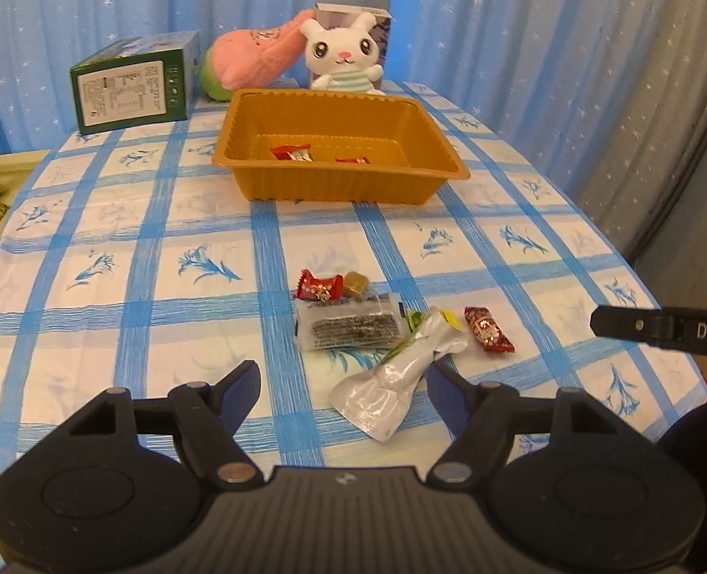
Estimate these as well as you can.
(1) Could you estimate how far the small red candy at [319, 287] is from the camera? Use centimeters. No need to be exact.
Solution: 30 centimeters
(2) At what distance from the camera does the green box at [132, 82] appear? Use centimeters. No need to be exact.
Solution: 45 centimeters
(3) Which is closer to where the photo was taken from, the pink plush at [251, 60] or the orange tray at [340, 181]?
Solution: the orange tray
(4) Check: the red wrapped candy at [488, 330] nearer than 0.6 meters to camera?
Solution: yes
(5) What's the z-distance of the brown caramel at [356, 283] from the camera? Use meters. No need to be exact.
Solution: 0.32 meters
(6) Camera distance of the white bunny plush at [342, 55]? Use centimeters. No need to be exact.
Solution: 51 centimeters
